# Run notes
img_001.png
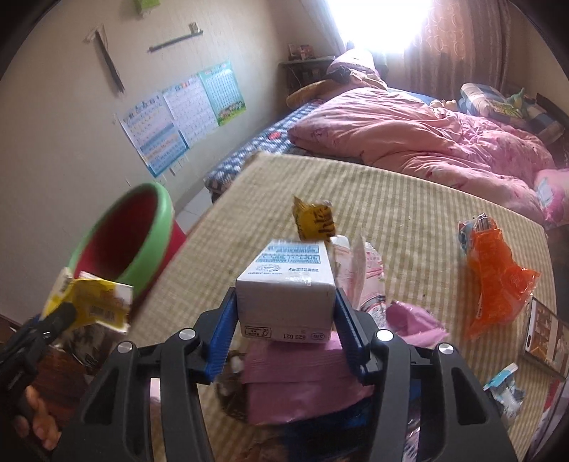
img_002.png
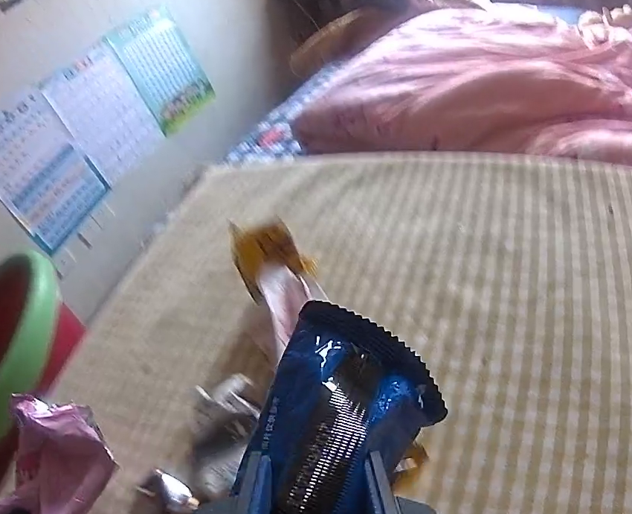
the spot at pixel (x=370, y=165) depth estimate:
372 millimeters
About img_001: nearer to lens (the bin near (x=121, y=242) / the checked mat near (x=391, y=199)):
The checked mat
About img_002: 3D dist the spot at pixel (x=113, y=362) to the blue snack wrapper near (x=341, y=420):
247 millimeters
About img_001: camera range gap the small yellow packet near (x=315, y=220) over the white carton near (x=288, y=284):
105 millimeters
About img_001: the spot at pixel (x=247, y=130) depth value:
2091 millimeters
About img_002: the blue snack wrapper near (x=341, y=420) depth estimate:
111 millimeters
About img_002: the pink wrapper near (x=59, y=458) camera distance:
191 millimeters
